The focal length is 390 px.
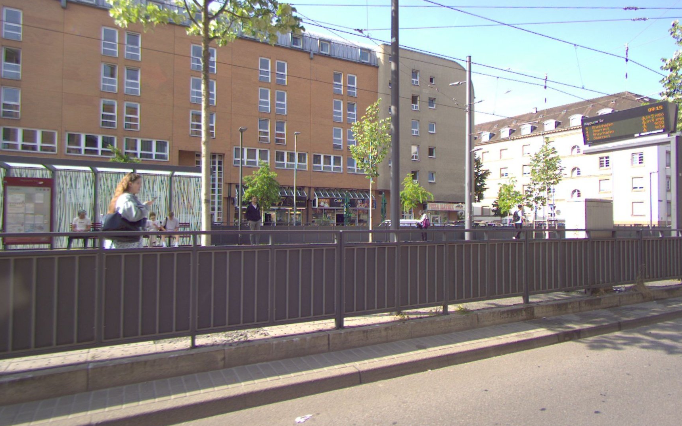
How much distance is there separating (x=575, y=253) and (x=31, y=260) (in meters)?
6.57

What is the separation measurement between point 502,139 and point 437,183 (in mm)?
29999

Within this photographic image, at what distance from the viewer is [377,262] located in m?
4.24

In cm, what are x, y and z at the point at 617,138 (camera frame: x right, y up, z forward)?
(590, 152, 847)

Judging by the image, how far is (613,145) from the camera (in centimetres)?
850

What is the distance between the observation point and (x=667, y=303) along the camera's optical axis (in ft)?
20.3

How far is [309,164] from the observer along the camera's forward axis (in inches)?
1509

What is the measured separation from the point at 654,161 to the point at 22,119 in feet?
224

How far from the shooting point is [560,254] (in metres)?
5.72

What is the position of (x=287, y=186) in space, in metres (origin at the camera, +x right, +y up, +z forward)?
(-5.28, 2.53, 38.09)

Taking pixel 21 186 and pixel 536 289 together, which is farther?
pixel 21 186

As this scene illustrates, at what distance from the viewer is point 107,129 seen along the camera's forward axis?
99.3 ft

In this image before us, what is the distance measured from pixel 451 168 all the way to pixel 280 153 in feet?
65.6

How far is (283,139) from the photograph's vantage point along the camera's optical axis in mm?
37270

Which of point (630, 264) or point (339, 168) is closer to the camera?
point (630, 264)

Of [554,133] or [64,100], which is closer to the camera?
[64,100]

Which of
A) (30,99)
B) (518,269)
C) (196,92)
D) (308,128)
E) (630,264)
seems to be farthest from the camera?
(308,128)

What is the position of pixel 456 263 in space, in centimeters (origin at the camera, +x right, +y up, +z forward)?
(139, -58, 475)

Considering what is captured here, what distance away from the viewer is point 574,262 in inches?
235

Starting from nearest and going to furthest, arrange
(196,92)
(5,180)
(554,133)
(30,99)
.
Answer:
(196,92) → (5,180) → (30,99) → (554,133)

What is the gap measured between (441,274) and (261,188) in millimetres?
25578

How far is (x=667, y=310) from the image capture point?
594 cm

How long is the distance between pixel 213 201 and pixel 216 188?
260 cm
